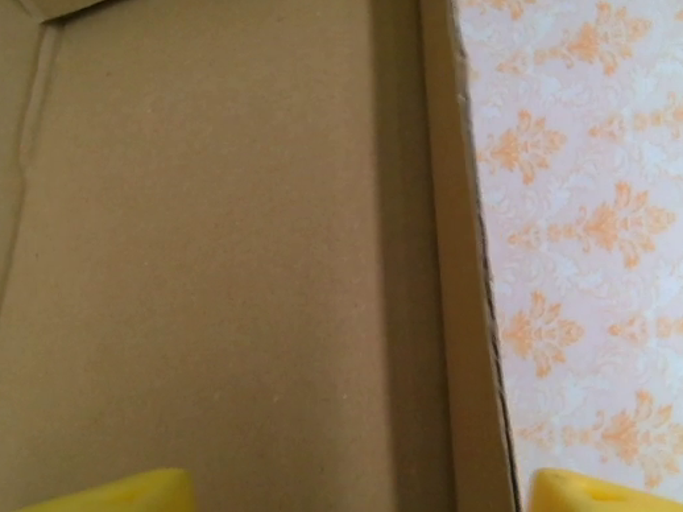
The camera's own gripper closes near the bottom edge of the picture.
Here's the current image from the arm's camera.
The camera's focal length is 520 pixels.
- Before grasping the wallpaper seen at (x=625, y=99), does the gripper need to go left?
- nope
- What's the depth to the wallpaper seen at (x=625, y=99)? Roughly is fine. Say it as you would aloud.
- thirty-six centimetres
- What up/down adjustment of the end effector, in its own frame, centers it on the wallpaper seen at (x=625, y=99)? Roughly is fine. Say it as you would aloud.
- up: four centimetres
